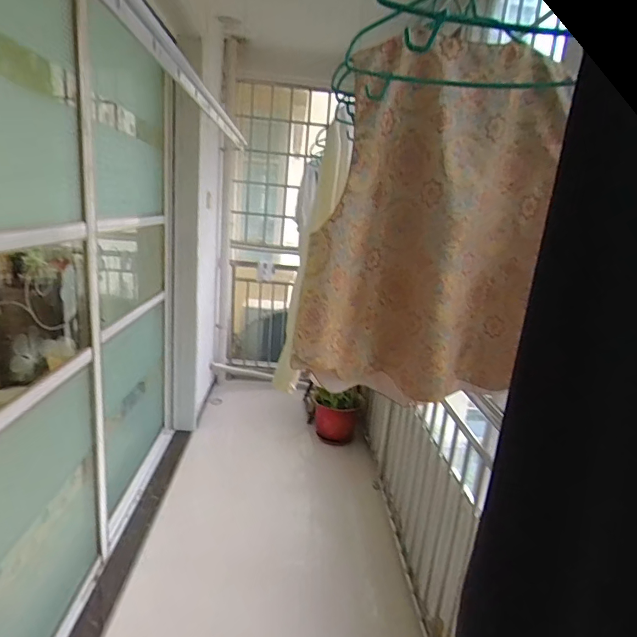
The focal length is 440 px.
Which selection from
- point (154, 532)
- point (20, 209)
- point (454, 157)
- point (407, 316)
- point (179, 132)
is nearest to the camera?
point (454, 157)

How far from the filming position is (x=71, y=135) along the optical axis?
144.2cm

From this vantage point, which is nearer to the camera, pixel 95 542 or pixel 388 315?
pixel 388 315

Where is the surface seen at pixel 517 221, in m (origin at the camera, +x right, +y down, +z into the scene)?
(0.316, -0.154, 0.696)

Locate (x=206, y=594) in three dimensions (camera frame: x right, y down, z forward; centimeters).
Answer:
(-59.4, 146.6, 232.8)

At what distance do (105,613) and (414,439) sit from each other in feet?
4.968

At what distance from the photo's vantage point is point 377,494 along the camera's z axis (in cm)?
260.7

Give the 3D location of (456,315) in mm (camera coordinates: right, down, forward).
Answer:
(227, -5, 722)

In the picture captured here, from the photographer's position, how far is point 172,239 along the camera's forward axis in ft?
9.079

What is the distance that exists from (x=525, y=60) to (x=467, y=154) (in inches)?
6.17

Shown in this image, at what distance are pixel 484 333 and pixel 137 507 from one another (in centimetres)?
218.0

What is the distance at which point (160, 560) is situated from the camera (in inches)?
85.42

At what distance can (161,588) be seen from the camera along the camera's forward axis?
2.123 metres

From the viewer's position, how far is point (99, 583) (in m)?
1.840

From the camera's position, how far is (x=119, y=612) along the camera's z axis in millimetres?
1871

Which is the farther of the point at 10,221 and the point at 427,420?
the point at 427,420

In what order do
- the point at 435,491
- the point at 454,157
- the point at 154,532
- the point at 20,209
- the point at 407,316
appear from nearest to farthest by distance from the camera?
the point at 454,157 < the point at 407,316 < the point at 20,209 < the point at 435,491 < the point at 154,532

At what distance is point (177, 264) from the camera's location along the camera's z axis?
281.7 centimetres

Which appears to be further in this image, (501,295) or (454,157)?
(501,295)

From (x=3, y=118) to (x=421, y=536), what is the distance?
2.169 metres

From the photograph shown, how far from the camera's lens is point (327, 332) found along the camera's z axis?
0.673 meters

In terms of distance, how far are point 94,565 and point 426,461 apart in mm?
1458

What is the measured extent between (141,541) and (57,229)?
1.541m
